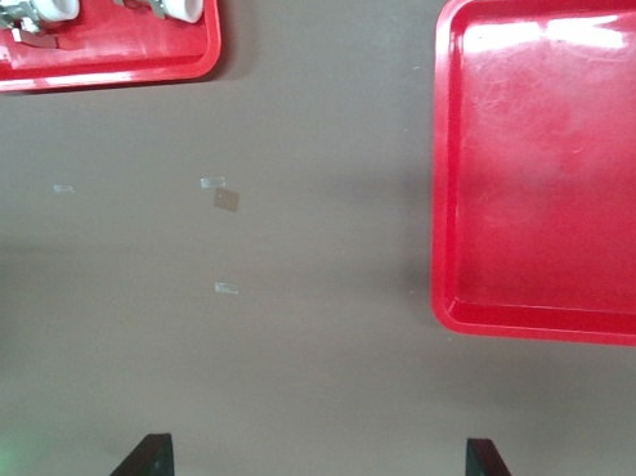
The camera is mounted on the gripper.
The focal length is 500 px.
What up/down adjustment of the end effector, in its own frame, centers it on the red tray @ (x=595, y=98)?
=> 0.180 m up
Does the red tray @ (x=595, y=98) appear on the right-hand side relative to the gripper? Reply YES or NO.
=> YES
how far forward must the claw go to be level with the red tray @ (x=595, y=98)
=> about 0.310 m
